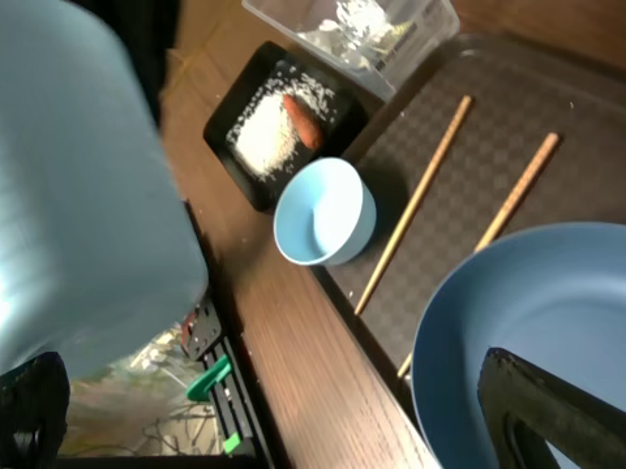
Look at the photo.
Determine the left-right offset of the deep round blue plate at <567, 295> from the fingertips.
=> Right by 21.7 centimetres.
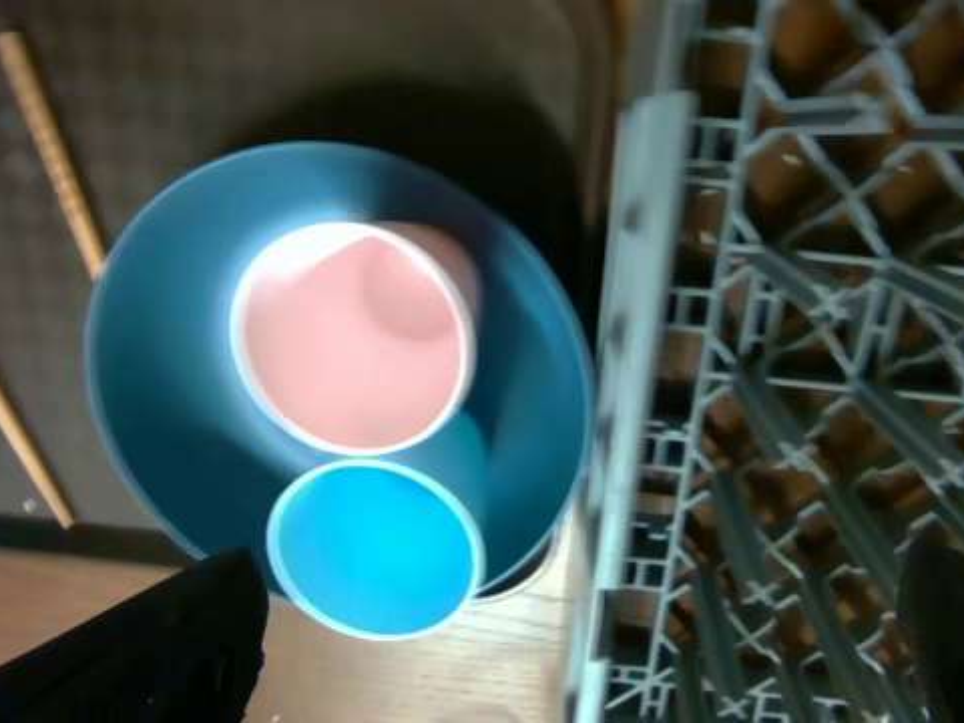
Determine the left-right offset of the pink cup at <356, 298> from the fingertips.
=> Left by 8.9 centimetres.
